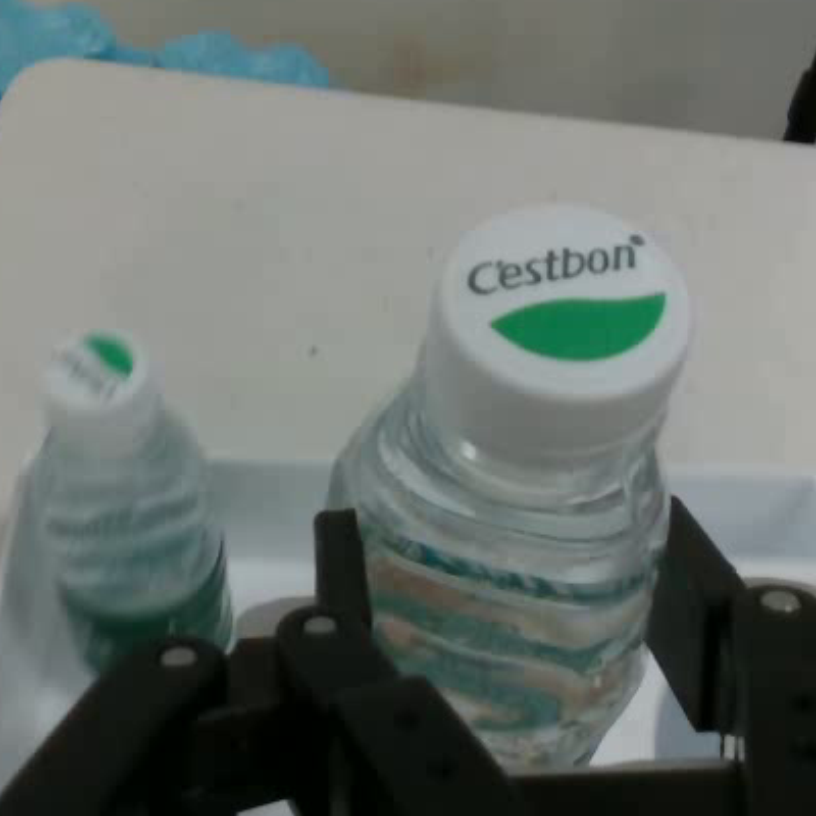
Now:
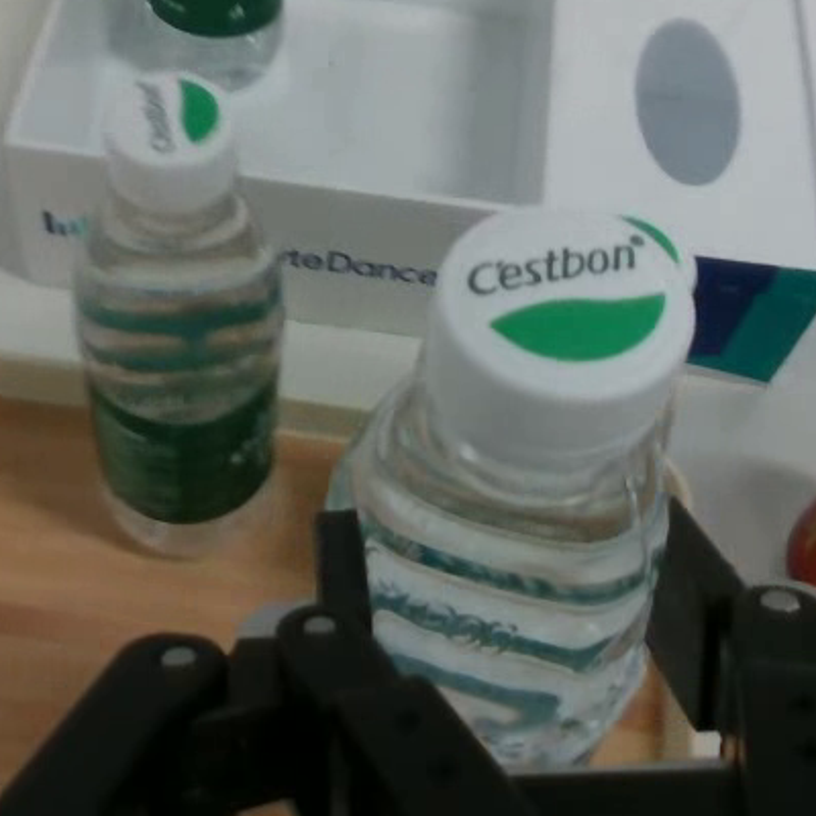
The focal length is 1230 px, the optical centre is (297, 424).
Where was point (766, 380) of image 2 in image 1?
out of view
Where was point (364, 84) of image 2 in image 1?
hidden
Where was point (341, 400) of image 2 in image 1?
out of view
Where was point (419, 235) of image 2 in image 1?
out of view
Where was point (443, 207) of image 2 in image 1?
out of view
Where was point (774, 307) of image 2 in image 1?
out of view
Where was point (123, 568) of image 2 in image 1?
out of view
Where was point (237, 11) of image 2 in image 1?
hidden
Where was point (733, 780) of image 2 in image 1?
on the gripper
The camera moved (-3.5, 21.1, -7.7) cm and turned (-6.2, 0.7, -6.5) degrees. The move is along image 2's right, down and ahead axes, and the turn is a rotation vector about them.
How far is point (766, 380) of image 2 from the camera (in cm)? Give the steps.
Match in image 1: out of view, so can't triangulate
Depth ≈ 48.4 cm
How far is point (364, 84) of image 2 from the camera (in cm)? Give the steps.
Match in image 1: hidden, so can't triangulate
Depth ≈ 54.7 cm
